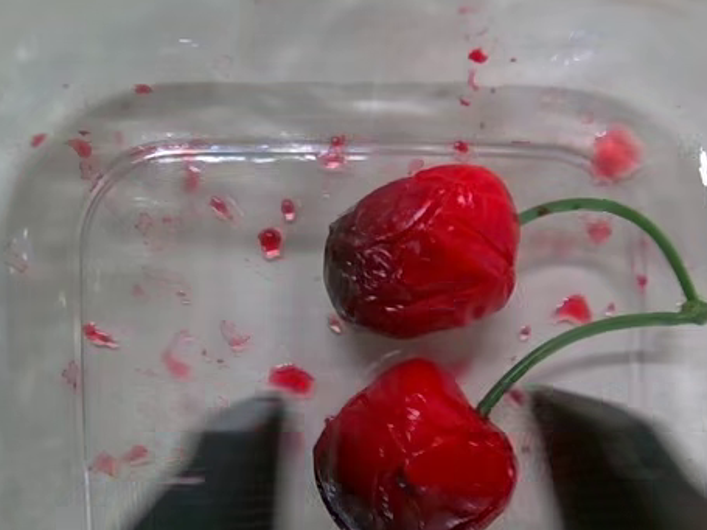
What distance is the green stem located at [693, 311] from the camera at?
about 109 mm
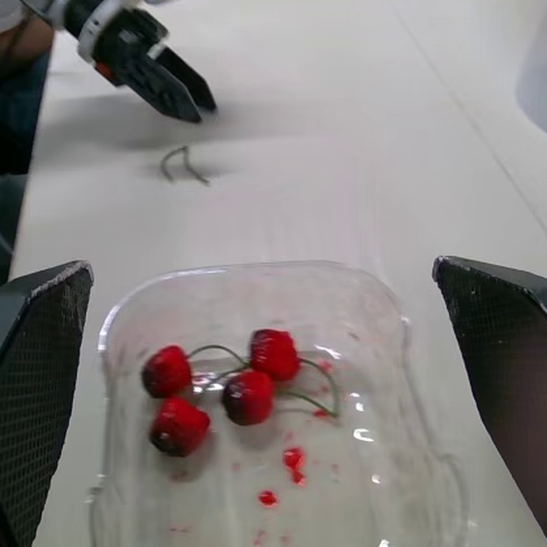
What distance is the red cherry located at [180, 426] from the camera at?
about 268 mm
